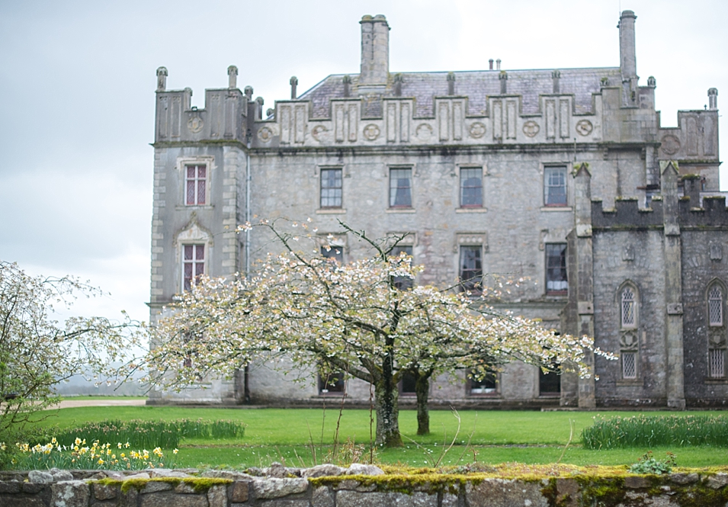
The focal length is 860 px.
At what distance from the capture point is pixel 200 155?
3150cm

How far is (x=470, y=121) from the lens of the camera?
31635 mm

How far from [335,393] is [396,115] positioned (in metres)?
10.4

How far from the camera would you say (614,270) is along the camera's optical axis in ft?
90.9

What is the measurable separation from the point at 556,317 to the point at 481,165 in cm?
613

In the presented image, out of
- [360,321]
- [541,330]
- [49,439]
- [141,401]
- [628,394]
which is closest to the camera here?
[49,439]

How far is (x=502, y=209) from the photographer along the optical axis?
3124 cm

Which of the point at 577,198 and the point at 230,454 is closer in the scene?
the point at 230,454

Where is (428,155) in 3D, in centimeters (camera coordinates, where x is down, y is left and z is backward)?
(-358, -235, -3165)

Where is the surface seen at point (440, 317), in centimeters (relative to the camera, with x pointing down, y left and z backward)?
(112, -135, -1506)

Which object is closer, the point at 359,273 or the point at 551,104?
the point at 359,273

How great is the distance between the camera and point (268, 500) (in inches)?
269

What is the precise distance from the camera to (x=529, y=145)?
31.1 meters

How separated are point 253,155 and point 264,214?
226 centimetres

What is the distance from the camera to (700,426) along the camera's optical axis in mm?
14054

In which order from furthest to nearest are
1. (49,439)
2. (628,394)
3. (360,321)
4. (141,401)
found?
(141,401) → (628,394) → (360,321) → (49,439)

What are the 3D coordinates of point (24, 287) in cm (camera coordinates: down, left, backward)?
(53, 525, -1346)

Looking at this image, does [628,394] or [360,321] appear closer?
[360,321]

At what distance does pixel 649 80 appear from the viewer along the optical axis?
3207cm

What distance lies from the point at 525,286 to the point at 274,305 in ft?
55.8

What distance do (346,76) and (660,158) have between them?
503 inches

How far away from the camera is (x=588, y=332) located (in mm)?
27306

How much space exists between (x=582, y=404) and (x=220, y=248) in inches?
536
